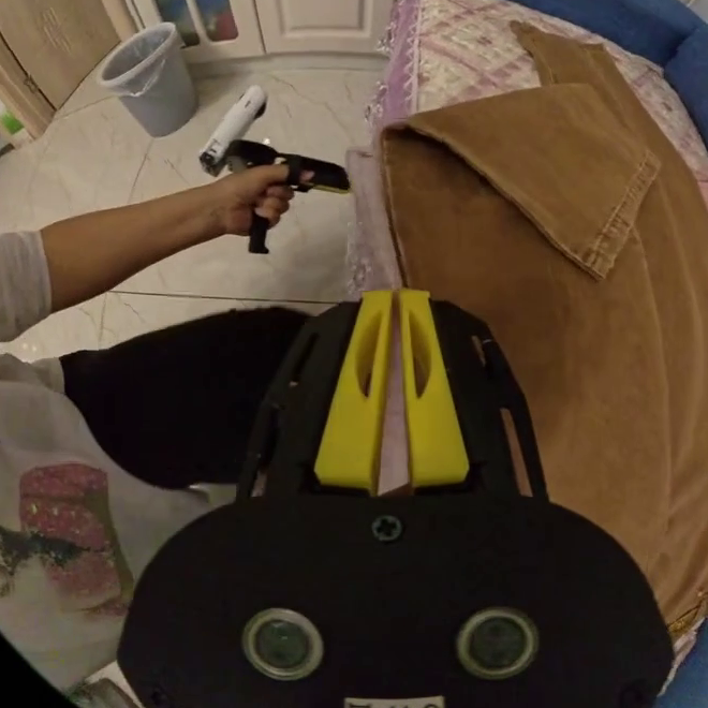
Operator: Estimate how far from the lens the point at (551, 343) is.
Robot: about 20.3 inches
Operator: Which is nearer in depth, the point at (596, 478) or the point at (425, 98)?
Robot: the point at (596, 478)
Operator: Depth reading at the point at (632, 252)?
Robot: about 18.6 inches
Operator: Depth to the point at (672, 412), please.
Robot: about 17.6 inches
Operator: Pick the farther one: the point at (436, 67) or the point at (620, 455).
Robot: the point at (436, 67)
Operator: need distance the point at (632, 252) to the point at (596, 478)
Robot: about 20.6 inches
